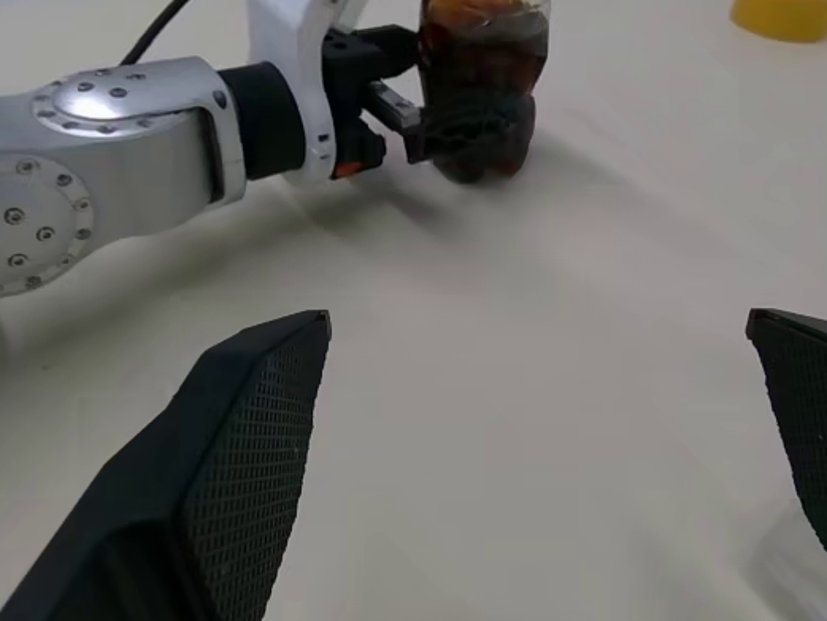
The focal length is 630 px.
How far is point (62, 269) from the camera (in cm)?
22.3
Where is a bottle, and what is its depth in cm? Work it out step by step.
Pixel: (486, 7)
Edge pixels: (419, 31), (548, 39)
Size in pixels = √((548 - 419)² + (39 - 31)²) = 129 px
Real size ≈ 6.4 cm
Depth = focal length × real size / size in pixels = 630 × 6.4 / 129 = 31.3 cm
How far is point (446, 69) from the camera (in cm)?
30.7
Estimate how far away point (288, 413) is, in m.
0.083
